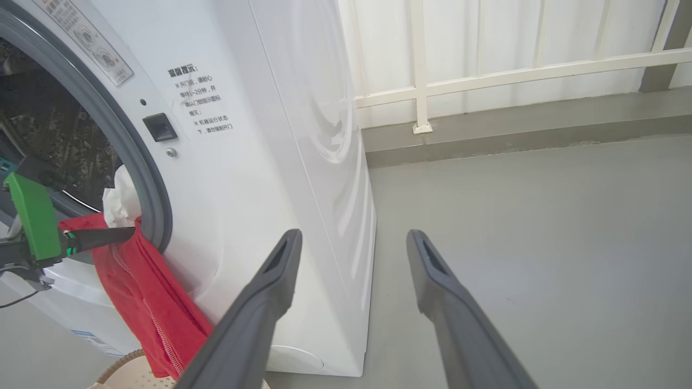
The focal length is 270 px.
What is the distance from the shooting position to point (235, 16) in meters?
0.157

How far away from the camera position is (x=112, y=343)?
45.4 cm

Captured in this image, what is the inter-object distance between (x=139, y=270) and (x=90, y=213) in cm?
20.0

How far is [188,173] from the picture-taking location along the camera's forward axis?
226mm

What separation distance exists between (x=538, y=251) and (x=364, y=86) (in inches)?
25.10

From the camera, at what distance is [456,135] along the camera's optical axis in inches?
33.68

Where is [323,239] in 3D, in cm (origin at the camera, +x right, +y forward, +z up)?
(-2.3, 28.0, -4.7)

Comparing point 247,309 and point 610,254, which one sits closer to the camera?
point 247,309

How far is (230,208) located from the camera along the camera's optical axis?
0.721 feet

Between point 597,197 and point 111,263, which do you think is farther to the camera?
point 597,197

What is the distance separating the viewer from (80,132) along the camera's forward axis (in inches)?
18.31

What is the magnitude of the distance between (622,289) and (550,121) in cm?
57.8

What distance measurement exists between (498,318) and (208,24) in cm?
54.4

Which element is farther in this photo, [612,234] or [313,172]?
[612,234]

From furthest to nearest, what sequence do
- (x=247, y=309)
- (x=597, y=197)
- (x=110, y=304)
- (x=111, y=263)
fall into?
1. (x=597, y=197)
2. (x=110, y=304)
3. (x=111, y=263)
4. (x=247, y=309)

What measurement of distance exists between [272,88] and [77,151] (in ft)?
1.569

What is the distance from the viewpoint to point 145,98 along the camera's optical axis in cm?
19.2

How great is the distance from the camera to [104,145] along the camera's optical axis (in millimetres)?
499

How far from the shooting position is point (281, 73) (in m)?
0.213

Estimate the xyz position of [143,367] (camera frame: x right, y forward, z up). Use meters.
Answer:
(-0.309, 0.390, -0.264)

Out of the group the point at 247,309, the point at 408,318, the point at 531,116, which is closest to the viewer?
the point at 247,309

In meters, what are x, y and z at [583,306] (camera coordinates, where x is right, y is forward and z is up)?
(0.396, 0.427, -0.186)

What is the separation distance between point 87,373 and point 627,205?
1.236 m
